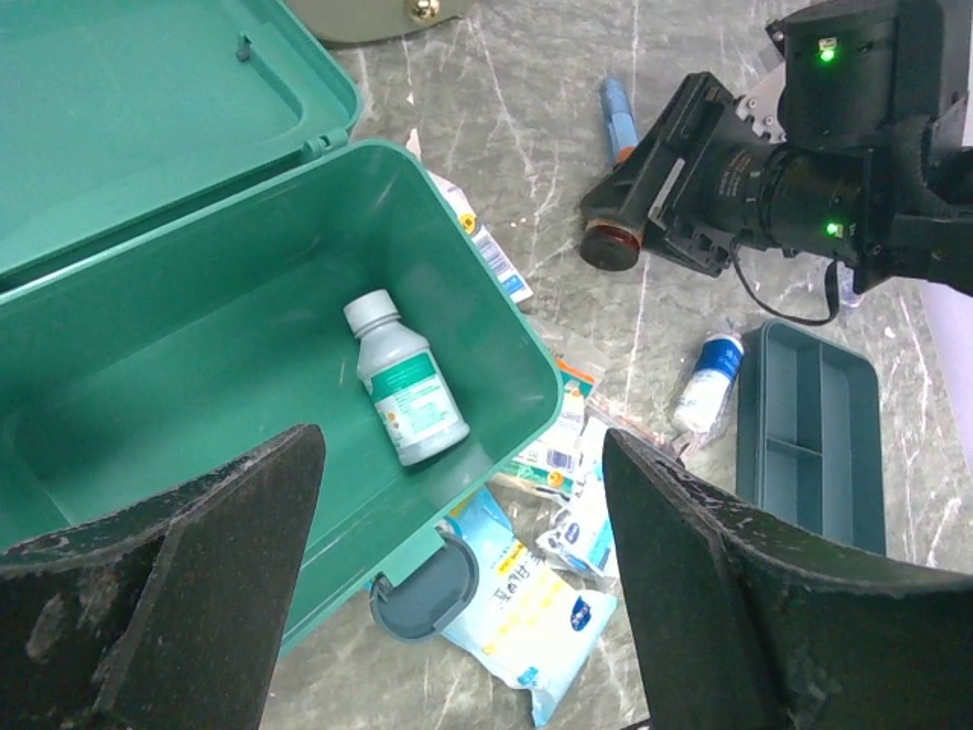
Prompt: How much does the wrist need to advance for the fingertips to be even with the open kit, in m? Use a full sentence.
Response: The forward distance from the fingertips along the gripper's axis to the open kit is 0.135 meters.

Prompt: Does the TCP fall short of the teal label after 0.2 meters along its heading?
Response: no

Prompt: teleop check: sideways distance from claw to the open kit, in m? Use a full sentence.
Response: I need to move sideways to line up with the open kit, and the move is 0.170 meters to the left.

